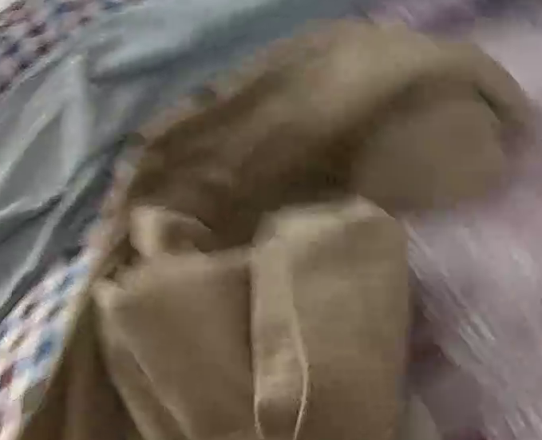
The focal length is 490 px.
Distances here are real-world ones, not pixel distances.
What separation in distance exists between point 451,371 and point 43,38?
0.794 metres

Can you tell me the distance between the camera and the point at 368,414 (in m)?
0.115

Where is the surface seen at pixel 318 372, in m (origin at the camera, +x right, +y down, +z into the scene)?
(0.011, 0.037, 0.115)

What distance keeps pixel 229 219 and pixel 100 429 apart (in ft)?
0.395

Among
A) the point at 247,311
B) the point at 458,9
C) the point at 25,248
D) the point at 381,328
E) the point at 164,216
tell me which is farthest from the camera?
the point at 25,248

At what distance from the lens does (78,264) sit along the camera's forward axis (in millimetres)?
445

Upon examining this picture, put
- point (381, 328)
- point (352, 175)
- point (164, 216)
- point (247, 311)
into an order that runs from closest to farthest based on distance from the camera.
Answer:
point (381, 328)
point (247, 311)
point (164, 216)
point (352, 175)

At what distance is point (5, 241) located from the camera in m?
0.540

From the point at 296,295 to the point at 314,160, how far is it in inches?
4.83

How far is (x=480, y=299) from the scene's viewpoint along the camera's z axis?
168 mm

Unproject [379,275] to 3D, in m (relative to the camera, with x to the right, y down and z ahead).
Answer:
(0.031, 0.016, 0.139)

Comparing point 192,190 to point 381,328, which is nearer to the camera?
point 381,328

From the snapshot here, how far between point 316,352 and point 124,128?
0.474 metres

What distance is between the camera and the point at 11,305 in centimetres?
47.2

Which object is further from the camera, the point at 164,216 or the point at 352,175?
the point at 352,175

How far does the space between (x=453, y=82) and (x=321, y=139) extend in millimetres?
71

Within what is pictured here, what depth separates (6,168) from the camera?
22.86 inches

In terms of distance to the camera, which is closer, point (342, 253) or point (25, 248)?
point (342, 253)

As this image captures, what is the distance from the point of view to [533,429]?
0.117 metres

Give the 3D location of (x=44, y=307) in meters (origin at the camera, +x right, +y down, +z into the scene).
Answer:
(-0.212, 0.066, 0.417)

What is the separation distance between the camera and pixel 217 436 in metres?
0.150

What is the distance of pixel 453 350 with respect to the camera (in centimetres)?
15.2

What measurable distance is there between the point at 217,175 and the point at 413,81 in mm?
108
